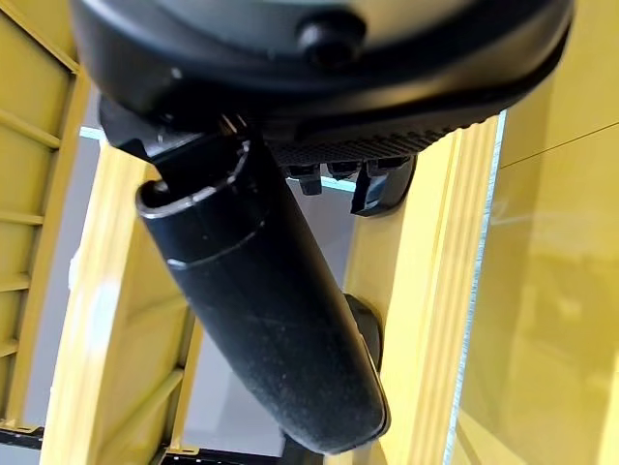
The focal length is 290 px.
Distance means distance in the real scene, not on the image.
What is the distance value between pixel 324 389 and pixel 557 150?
0.805 metres

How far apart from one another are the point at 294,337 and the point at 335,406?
0.096 feet

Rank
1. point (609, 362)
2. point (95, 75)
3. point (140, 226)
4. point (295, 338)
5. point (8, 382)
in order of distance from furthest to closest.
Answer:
point (8, 382)
point (609, 362)
point (140, 226)
point (295, 338)
point (95, 75)

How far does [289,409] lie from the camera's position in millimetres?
82

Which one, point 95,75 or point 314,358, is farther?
point 314,358

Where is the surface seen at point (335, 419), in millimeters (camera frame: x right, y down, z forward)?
(8, 53, 86)

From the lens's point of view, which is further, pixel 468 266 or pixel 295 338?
pixel 468 266

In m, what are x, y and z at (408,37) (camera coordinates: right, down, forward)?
(0.016, -0.032, 0.046)

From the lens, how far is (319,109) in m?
0.055

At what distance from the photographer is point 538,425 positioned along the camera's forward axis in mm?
556

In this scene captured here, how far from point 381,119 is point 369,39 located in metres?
0.017

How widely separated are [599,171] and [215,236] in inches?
29.37

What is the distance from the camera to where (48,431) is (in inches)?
12.15

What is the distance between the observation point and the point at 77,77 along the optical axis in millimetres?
641

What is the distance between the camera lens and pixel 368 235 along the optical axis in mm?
644

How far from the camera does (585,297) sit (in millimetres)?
517

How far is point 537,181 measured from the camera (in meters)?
0.669

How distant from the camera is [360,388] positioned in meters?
0.086

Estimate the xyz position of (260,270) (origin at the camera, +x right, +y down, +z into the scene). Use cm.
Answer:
(-1.0, 0.6, 6.2)

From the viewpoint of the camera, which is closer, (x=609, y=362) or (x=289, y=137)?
(x=289, y=137)

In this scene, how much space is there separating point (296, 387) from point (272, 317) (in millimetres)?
25

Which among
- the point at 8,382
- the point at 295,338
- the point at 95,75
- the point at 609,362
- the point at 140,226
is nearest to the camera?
the point at 95,75
